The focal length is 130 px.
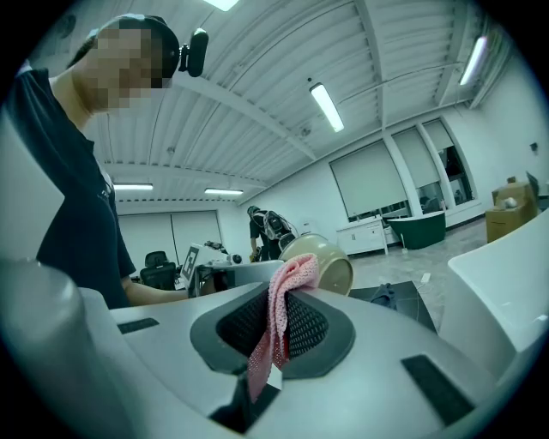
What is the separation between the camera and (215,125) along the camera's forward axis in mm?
1743

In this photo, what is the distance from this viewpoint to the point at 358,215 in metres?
2.966

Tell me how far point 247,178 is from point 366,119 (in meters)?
3.539

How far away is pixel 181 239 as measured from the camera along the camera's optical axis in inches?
141.34

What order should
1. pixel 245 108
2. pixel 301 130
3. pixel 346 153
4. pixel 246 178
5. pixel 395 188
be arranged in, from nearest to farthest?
pixel 245 108
pixel 301 130
pixel 395 188
pixel 346 153
pixel 246 178

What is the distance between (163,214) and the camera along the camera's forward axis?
3.299 metres

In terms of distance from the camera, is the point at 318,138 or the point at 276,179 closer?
the point at 318,138

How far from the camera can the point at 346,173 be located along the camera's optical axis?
10.085 feet

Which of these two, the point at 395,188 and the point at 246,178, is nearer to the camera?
the point at 395,188

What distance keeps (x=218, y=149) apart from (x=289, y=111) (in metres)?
1.536

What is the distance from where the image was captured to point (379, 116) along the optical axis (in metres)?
1.981

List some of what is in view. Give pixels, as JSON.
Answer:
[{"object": "pink cloth", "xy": [287, 287]}]

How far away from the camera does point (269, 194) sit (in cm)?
452.2

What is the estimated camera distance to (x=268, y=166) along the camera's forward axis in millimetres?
3504

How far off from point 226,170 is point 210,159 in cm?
61.3

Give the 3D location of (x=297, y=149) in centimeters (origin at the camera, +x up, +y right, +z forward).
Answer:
(172.3, 53.8, 300.2)

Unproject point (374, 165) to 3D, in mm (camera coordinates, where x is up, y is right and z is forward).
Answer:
(1325, 2454, 2630)

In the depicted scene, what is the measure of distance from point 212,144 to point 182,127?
658mm
